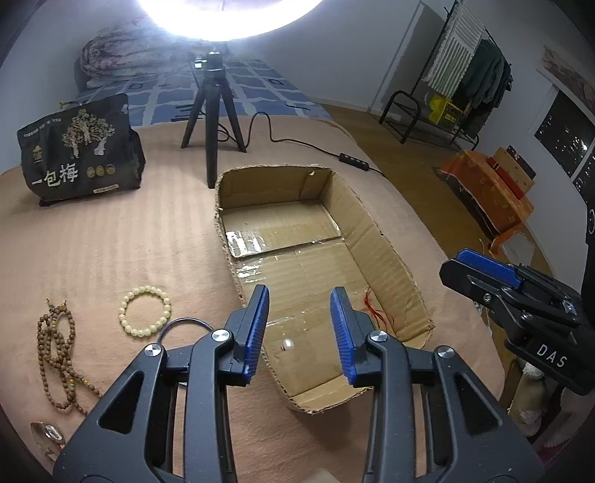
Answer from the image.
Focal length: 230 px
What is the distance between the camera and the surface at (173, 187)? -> 303mm
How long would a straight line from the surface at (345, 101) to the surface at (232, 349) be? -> 2079mm
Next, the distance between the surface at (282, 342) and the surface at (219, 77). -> 343mm
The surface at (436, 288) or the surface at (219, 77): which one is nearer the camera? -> the surface at (219, 77)
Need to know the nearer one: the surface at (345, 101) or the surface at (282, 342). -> the surface at (282, 342)
